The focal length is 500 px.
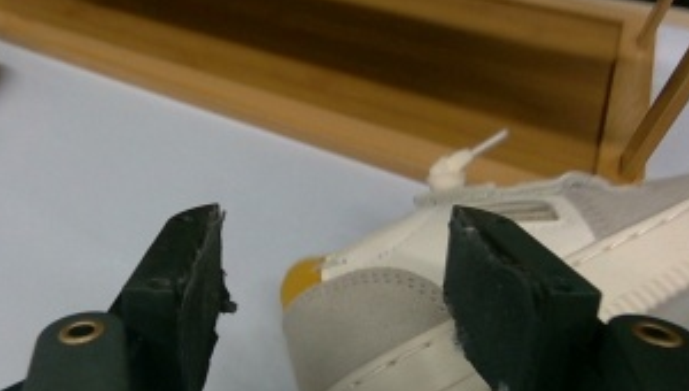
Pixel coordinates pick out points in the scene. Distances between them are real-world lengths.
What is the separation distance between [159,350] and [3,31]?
0.344m

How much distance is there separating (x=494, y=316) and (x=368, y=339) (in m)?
0.031

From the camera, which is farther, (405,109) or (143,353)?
(405,109)

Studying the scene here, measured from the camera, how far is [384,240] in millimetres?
135

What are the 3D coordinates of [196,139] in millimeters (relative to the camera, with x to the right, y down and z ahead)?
(-79, -30, 259)

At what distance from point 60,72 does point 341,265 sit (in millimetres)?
258

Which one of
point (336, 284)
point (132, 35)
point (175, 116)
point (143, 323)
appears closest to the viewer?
point (143, 323)

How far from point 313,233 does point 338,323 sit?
0.315ft

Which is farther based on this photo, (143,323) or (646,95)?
(646,95)

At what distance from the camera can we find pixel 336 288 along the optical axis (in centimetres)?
13.4

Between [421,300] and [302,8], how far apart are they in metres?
0.301

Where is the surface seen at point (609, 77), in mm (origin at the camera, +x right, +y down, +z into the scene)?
(156, -70, 316)

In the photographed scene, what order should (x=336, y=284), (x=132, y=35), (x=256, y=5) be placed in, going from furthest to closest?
(x=256, y=5), (x=132, y=35), (x=336, y=284)

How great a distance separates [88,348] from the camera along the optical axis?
5.9 cm

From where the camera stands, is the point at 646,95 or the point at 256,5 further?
the point at 256,5

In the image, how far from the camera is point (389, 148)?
248 millimetres

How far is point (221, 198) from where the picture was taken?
0.751ft

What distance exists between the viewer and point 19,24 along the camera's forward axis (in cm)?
31.8

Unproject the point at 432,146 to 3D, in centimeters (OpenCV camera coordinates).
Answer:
(4.2, -2.4, 25.2)

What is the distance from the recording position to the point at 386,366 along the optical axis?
0.319ft

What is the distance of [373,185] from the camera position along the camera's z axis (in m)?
0.243

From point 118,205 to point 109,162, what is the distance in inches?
1.32

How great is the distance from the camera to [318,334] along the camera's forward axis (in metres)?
0.126
